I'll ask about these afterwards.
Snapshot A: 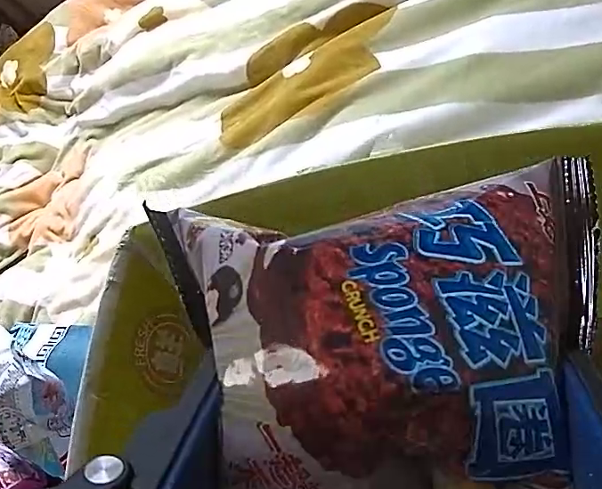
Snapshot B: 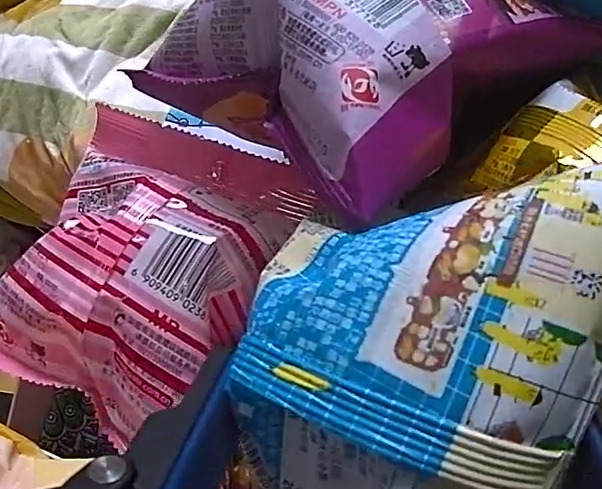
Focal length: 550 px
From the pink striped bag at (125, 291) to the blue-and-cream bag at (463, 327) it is 11 cm.
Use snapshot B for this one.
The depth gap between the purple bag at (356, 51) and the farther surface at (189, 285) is 3 cm.
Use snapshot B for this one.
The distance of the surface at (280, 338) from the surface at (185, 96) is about 9 cm.
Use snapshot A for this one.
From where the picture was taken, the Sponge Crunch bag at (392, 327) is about 10 cm away.
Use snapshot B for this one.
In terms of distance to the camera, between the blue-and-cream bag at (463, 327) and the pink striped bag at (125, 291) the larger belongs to the pink striped bag.
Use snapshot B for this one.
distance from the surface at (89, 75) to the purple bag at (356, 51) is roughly 61 cm
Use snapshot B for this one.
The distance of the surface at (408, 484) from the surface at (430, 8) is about 12 cm.
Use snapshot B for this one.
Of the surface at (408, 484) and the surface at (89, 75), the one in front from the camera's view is the surface at (408, 484).
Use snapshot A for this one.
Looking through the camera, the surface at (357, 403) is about 10 cm away.
